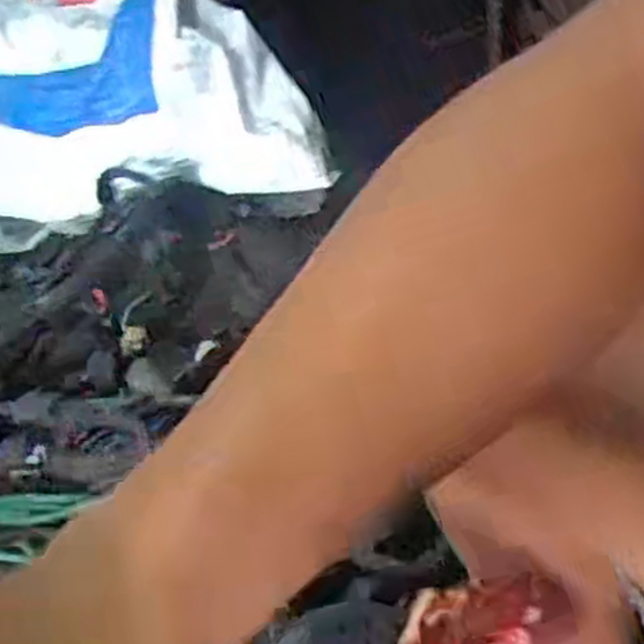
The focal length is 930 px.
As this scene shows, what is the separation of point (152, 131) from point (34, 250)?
0.619ft

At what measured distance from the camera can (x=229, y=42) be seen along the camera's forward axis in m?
1.019

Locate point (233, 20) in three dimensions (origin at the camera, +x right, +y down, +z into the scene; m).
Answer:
(-0.098, -0.333, 1.027)

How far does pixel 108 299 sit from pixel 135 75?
0.290m

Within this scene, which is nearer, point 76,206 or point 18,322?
point 18,322

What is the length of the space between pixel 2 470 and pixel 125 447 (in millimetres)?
99

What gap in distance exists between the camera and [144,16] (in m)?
1.045

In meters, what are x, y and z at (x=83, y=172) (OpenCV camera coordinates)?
(-0.273, -0.171, 1.059)

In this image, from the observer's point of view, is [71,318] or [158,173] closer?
[71,318]

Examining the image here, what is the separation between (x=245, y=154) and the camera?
1032 millimetres

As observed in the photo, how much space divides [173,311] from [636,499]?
26.72 inches

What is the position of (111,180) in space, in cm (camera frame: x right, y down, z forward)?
(-23.2, -15.6, 102.4)

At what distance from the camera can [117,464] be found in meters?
0.743

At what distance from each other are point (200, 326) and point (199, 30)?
0.321 meters

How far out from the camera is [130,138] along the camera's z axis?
103.0 centimetres

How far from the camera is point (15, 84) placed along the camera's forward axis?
1.067 meters

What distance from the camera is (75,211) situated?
1.079m

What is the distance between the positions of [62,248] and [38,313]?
135mm

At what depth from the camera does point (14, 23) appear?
107.2 centimetres

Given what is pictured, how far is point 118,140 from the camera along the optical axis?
1037 millimetres
